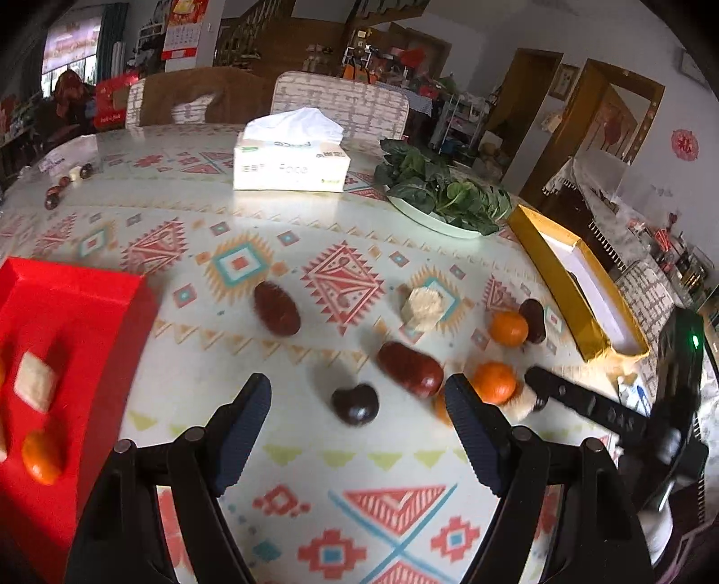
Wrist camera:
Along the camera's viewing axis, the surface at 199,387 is 149mm out.
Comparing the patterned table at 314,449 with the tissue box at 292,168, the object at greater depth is the tissue box.
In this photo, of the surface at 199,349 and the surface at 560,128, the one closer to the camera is the surface at 199,349.
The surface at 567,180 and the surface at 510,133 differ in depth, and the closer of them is the surface at 567,180.
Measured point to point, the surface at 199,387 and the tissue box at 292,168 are 254mm apart.
